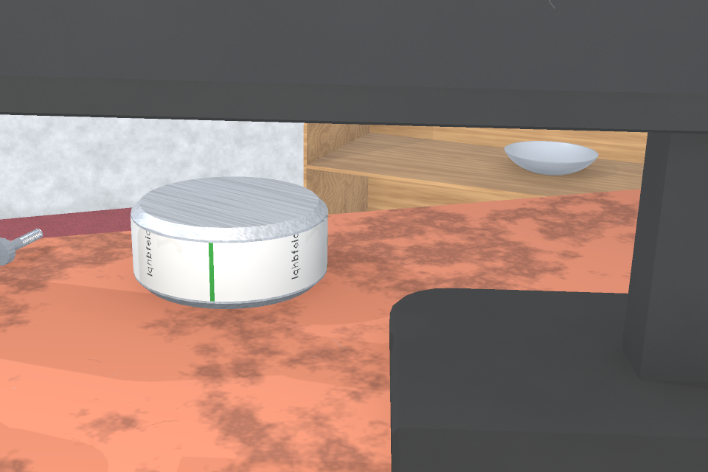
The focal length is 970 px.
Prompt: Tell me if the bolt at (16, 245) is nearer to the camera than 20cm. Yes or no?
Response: no

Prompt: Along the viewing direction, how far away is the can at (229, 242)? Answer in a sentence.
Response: It's roughly 38.4cm from the lens.

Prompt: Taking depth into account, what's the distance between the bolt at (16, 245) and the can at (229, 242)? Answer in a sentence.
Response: The distance is about 12.2cm.

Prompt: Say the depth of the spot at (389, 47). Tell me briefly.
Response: Looks like 28.0cm.

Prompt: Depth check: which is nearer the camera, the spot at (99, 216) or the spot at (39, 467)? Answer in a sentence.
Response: That's the spot at (39, 467).

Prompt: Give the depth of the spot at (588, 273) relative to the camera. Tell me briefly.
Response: About 44.5cm from the camera.

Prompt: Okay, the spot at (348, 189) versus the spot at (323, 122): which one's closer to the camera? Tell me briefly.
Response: the spot at (323, 122)

